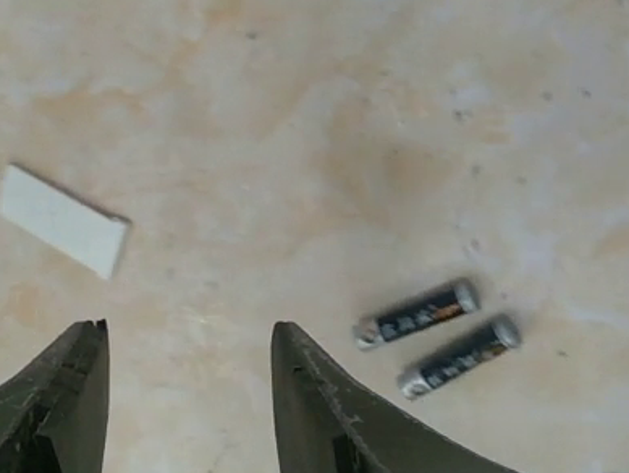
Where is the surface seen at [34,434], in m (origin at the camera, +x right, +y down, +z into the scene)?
(-0.035, 0.025, 0.082)

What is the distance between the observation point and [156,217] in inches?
10.48

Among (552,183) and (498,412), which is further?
(498,412)

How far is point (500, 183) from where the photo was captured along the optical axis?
0.23 m

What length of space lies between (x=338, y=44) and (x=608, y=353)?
0.419 ft

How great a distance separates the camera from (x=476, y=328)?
23.8 cm

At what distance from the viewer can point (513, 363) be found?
240mm

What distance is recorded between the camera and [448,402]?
0.25 metres

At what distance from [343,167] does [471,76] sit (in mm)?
49

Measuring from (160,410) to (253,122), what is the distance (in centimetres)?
12.8

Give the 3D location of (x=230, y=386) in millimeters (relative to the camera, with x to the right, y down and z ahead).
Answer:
(-34, 59, 274)

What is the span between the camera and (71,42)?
0.849 ft

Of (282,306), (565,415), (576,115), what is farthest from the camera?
(282,306)

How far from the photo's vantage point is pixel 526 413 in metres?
0.24

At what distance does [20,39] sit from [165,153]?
0.255ft

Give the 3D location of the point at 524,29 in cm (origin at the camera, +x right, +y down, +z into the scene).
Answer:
(6.0, -6.0, 21.4)

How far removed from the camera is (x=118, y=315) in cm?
28.2

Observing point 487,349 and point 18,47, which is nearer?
point 487,349

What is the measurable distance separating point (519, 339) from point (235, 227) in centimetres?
10.3

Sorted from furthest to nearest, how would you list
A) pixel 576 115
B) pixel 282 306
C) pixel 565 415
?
pixel 282 306 > pixel 565 415 > pixel 576 115

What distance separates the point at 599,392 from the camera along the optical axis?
23.4cm

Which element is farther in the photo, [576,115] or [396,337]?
[396,337]
